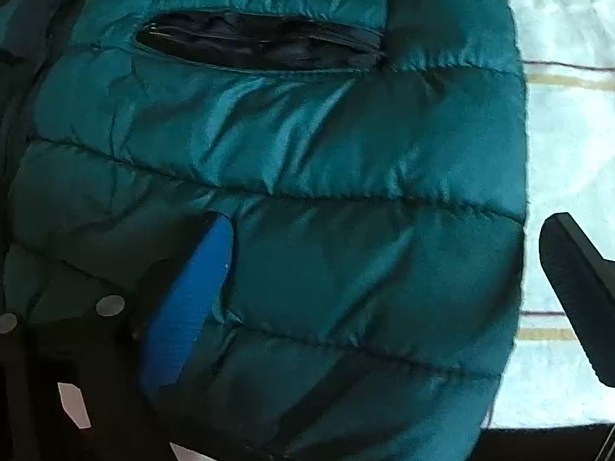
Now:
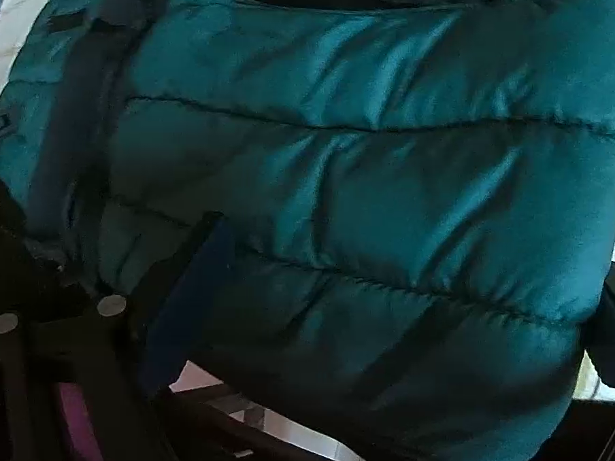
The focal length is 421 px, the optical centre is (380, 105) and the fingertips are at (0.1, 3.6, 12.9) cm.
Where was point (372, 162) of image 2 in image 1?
[273, 230]
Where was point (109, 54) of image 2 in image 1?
[11, 88]
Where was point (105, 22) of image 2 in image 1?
[7, 51]
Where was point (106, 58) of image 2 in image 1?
[8, 91]
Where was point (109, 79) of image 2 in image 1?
[11, 115]
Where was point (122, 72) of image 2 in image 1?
[23, 109]
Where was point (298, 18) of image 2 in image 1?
[195, 72]
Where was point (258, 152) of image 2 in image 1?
[159, 207]
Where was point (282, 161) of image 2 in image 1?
[183, 218]
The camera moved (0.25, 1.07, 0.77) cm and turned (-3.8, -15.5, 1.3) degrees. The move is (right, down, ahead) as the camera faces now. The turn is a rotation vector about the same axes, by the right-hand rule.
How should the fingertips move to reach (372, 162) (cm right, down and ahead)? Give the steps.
Match in image 1: (273, 230)
Lens distortion: too large to triangulate
Depth by eye ~ 11.0 cm
Right of the camera = (x - centre x) * depth / focal length = (372 - 380) * 11.0 / 421 = -0.2 cm
Down from the camera = (y - centre y) * depth / focal length = (162 - 105) * 11.0 / 421 = 1.5 cm
From the fingertips = (right, down, depth) - fingertips = (-0.2, 1.5, 11.0) - (0.1, 3.6, 12.9) = (-0.3, -2.1, -1.9) cm
Between the fingers? no
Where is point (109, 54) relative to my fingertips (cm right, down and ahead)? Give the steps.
Match in image 1: (11, 88)
Lens distortion: too large to triangulate
Depth by eye ~ 19.4 cm
Right of the camera ~ -14.7 cm
Down from the camera ~ -2.8 cm
From the fingertips = (right, down, depth) - fingertips = (-14.7, -2.8, 19.4) - (0.1, 3.6, 12.9) = (-14.8, -6.4, 6.5) cm
Between the fingers? no
